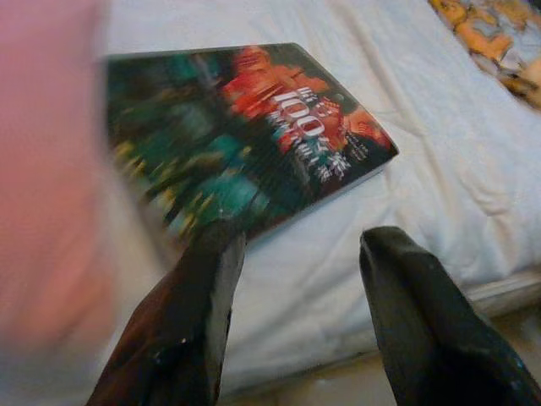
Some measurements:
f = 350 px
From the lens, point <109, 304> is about 0.15 metres away.
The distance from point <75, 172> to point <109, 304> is 0.06 metres.
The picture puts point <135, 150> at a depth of 0.18 metres.
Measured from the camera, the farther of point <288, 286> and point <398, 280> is point <288, 286>.
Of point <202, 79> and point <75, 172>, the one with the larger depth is point <202, 79>.
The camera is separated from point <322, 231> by 0.23 metres.
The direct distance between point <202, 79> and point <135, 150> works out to 0.08 metres.
